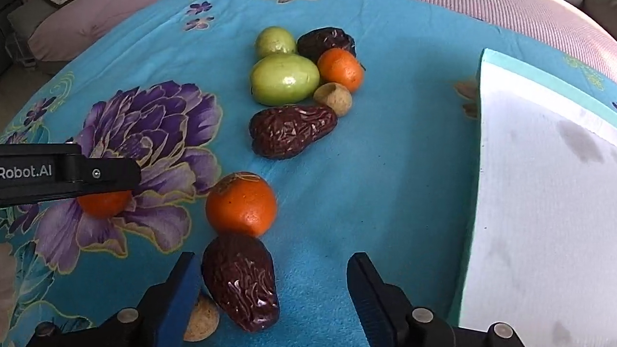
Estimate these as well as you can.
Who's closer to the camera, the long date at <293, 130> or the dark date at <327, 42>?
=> Looking at the long date at <293, 130> and the dark date at <327, 42>, the camera sits closer to the long date.
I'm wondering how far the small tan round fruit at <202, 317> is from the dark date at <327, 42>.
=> Going straight from the dark date at <327, 42> to the small tan round fruit covers 21.0 cm.
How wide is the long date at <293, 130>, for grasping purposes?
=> Width-wise, the long date at <293, 130> comes in at 3.0 cm.
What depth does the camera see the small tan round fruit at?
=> From the lens, the small tan round fruit is about 11.3 cm away.
